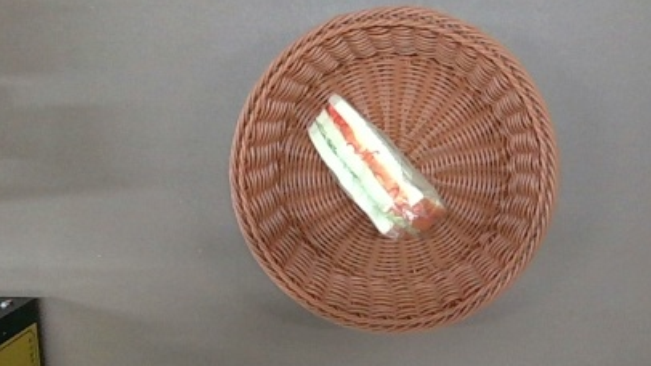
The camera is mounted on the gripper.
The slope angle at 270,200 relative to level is 52°.
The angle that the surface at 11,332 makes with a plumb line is 1°.
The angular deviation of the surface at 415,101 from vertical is 87°.
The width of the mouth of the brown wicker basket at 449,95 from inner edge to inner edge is 28 cm.
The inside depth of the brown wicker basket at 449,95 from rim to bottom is 4 cm.
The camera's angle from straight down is 9°.
